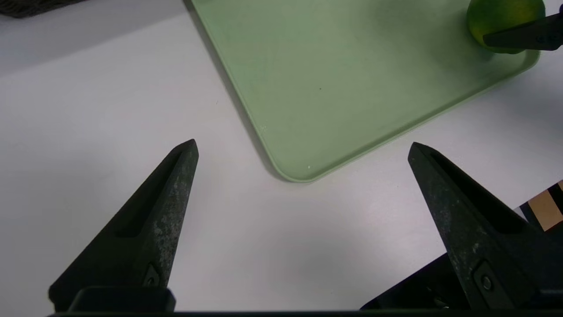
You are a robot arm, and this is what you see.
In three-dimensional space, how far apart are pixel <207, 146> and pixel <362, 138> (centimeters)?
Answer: approx 17.0 cm
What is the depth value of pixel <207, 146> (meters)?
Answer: Roughly 0.294 m from the viewpoint.
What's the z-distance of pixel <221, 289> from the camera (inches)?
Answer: The camera is 10.9 in from pixel <221, 289>.
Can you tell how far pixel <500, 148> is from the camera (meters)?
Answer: 0.344 m.
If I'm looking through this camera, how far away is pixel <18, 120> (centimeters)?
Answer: Pixel <18, 120> sits about 27.1 cm away.
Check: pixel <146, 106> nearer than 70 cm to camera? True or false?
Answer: True.
